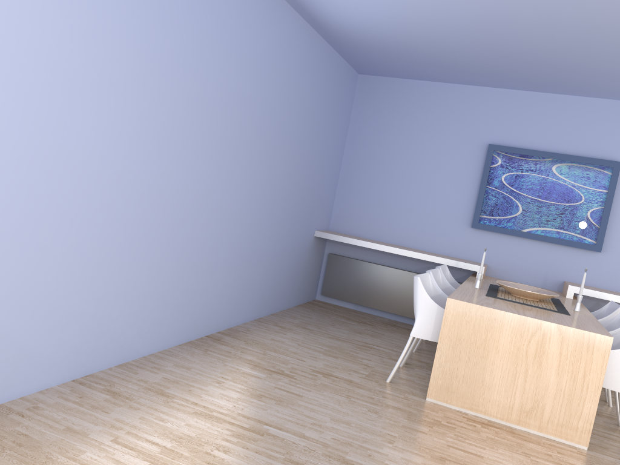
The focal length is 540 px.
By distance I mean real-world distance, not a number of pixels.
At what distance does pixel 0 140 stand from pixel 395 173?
4473 mm

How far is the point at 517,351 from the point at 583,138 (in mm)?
2960

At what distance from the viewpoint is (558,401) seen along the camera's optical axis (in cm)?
336

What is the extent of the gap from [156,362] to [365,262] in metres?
3.20

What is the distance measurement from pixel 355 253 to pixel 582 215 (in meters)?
2.40

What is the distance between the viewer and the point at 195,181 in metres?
3.62

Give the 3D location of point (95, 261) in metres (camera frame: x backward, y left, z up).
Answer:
(-2.90, 1.15, -0.16)

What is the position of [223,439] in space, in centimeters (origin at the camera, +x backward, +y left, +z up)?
(-257, 42, -99)

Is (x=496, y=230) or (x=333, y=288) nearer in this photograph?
(x=496, y=230)

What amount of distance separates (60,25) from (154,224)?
50.0 inches

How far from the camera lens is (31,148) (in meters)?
2.39

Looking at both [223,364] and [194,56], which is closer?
[194,56]

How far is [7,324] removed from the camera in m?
2.45

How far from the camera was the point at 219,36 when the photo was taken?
11.6 ft

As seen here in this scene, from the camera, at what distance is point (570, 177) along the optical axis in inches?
212

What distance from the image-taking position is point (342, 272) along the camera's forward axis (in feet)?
20.5

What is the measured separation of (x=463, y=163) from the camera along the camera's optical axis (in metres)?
5.82

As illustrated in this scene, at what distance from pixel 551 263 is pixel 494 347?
242 centimetres

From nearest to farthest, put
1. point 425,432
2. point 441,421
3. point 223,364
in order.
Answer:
point 425,432 < point 441,421 < point 223,364

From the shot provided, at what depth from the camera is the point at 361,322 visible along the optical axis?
5.66 m

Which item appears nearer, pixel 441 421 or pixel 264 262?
pixel 441 421

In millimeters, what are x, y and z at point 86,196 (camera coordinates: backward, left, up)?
(-2744, 1140, 184)

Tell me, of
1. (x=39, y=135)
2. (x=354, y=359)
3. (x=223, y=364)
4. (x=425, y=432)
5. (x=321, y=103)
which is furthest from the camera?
(x=321, y=103)
